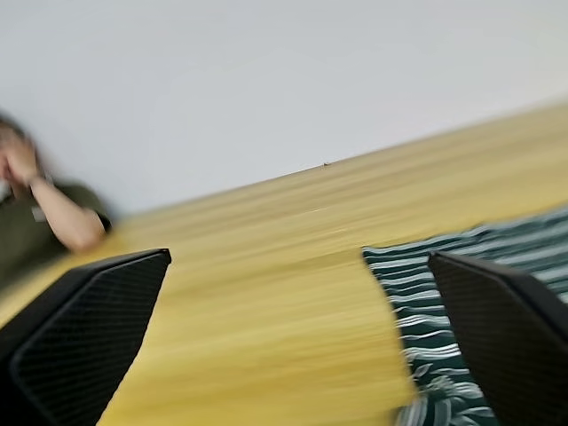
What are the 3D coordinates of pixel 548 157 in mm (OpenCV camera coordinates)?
(464, -132, 476)

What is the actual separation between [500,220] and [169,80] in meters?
0.743

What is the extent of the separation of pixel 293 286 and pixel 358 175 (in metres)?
0.419

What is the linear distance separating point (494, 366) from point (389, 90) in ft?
2.475

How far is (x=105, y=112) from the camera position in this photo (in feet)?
2.296

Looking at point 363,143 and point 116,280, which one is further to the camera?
point 363,143

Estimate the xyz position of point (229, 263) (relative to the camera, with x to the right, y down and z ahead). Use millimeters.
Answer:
(-105, 57, 478)

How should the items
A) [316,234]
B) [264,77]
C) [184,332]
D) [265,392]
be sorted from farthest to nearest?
[264,77] → [316,234] → [184,332] → [265,392]

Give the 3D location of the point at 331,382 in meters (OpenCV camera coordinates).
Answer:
(0.039, 0.137, 0.243)

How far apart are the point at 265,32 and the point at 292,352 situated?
67.3 cm

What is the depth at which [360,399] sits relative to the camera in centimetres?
22.3

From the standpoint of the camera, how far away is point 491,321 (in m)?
0.062

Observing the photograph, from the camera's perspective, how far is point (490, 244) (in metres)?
0.337

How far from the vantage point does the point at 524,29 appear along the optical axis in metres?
0.609

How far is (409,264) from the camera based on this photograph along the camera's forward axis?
34.6 centimetres

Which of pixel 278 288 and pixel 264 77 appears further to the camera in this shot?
pixel 264 77

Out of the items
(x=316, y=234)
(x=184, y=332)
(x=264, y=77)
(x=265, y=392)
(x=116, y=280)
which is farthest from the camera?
(x=264, y=77)

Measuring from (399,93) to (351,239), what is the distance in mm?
471

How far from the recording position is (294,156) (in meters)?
0.749

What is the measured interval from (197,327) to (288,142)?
537mm

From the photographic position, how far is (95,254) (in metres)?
0.702

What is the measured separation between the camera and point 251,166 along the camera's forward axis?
0.761 m

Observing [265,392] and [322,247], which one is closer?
[265,392]
